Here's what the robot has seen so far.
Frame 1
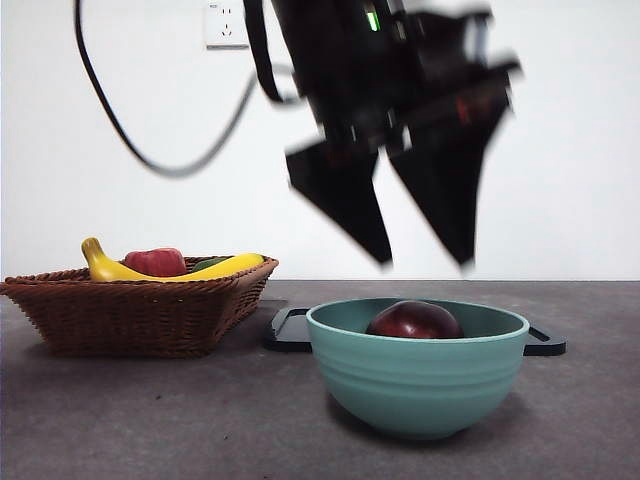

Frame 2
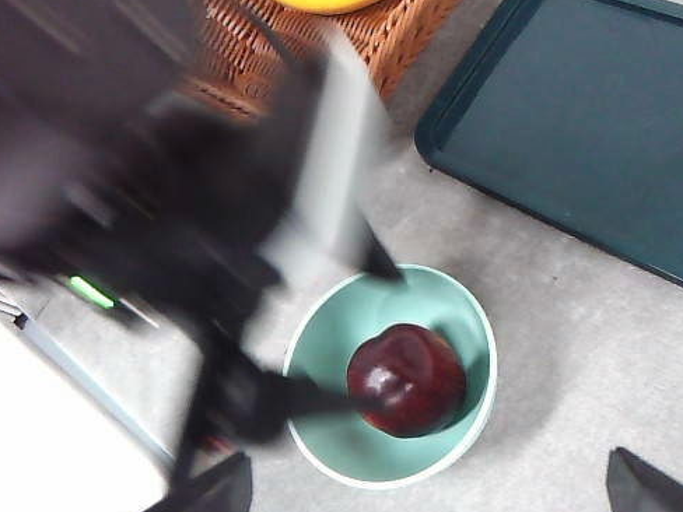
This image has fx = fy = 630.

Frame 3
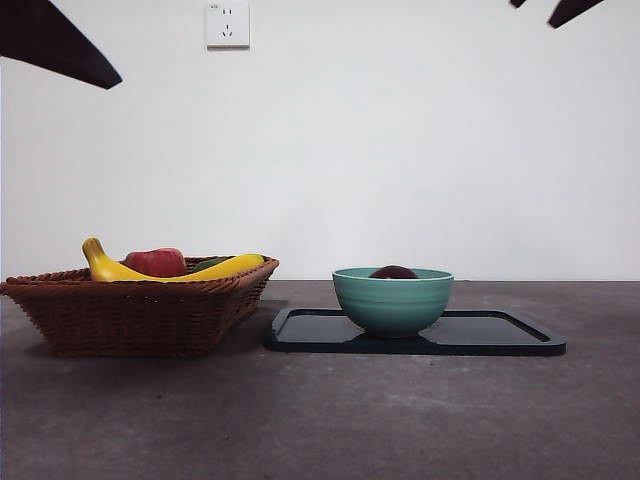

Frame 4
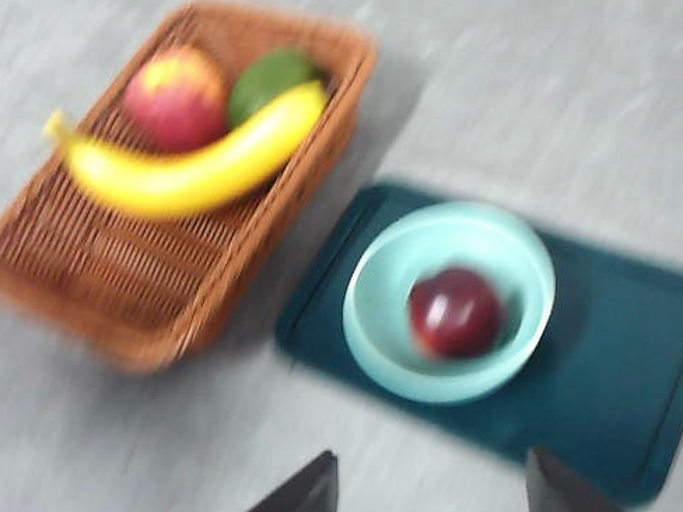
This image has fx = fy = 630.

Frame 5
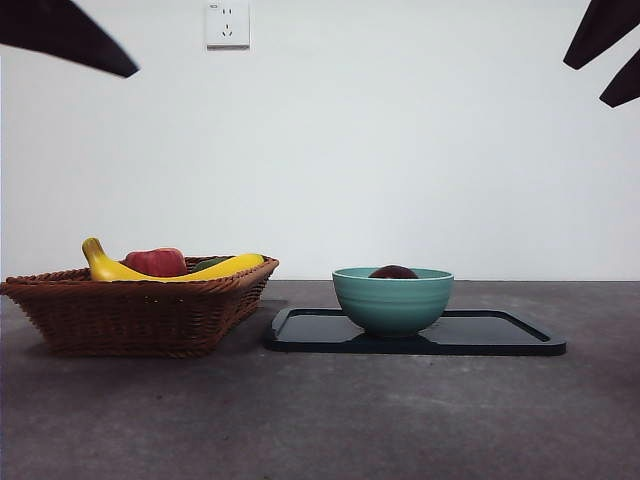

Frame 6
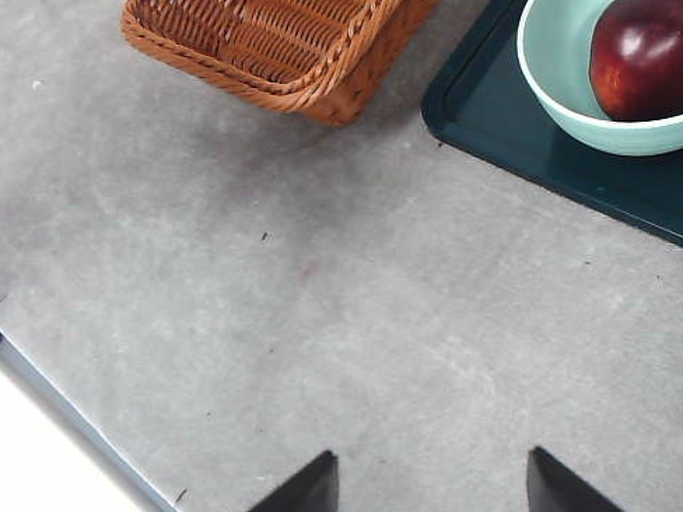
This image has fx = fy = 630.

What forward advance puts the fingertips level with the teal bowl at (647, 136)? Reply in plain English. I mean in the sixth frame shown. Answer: Around 18.3 centimetres to go.
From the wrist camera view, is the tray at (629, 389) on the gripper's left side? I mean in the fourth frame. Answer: No.
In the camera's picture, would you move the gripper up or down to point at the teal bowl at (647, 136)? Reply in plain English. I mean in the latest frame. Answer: Up, in the camera frame.
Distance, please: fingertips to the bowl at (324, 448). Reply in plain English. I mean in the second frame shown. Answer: I'd put it at 22.8 centimetres.
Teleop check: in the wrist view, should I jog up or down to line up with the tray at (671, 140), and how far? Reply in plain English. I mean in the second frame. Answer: 3.5 centimetres up relative to the gripper axis.
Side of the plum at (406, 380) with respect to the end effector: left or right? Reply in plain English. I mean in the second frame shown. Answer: The answer is left.
